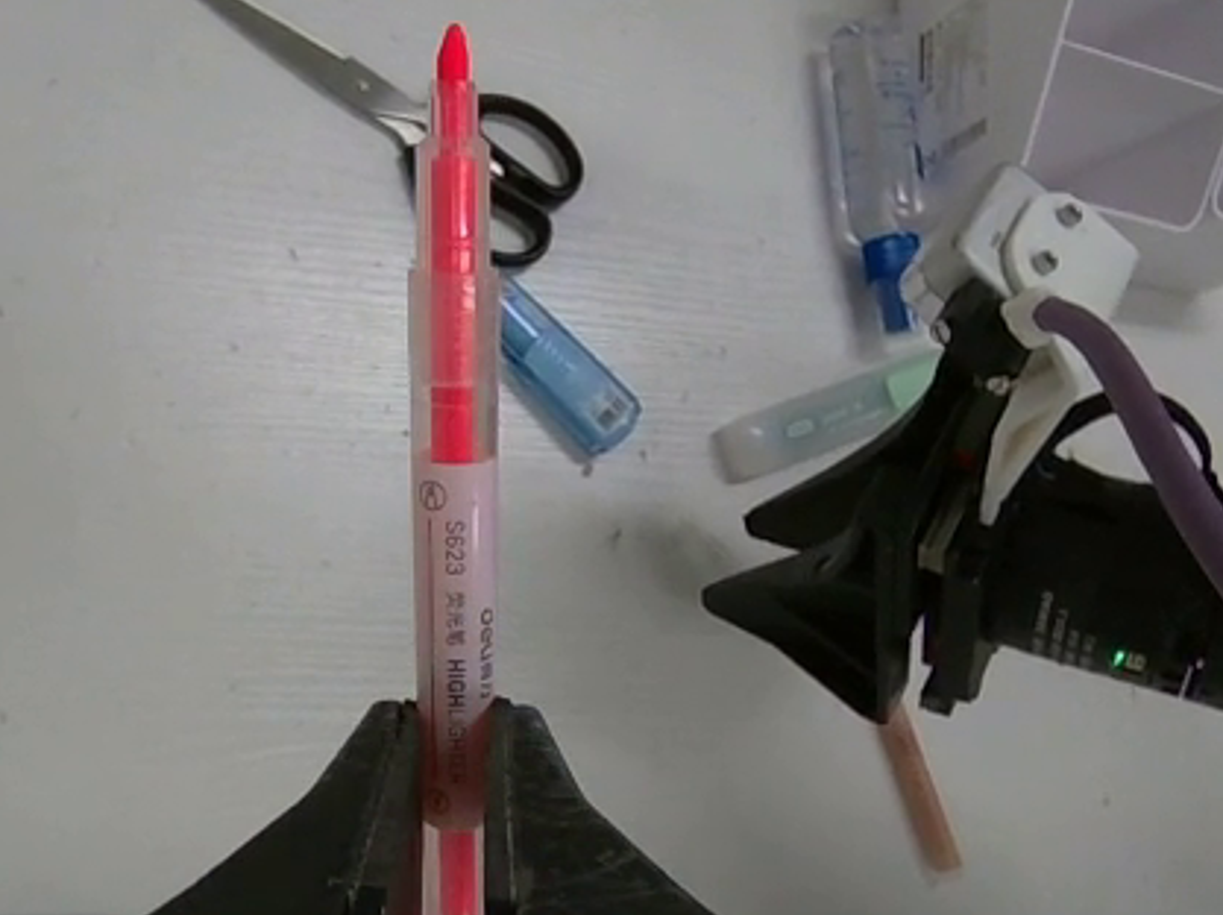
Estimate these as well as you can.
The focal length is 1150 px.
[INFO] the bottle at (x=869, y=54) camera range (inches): 18.2
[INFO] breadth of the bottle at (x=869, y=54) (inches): 1.2
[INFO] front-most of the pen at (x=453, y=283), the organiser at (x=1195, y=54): pen
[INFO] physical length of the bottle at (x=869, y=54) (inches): 5.0
